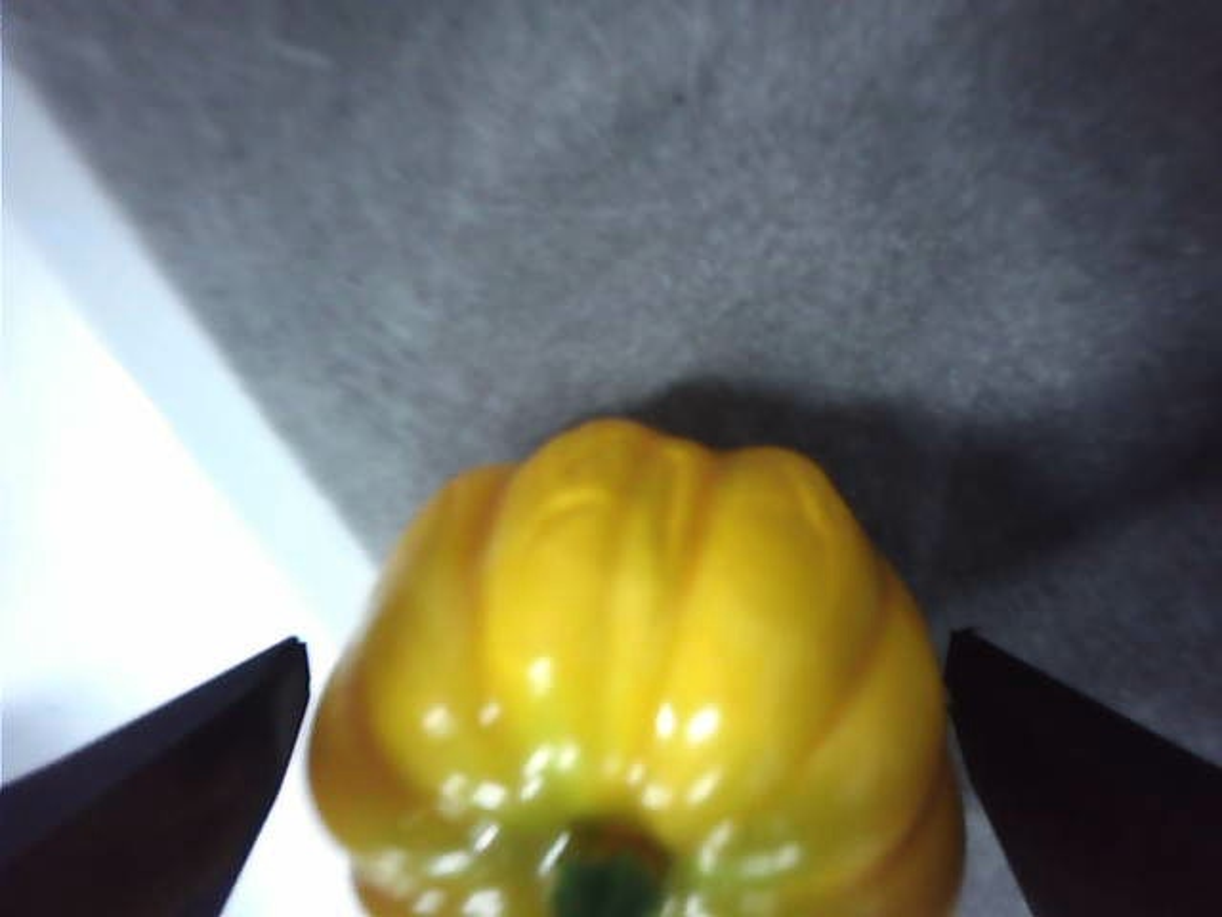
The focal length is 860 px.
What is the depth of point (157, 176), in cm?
13.6
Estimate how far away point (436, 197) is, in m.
0.128
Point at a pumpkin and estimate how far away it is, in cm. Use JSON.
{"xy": [640, 669], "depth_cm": 8.6}
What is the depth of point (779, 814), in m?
0.083
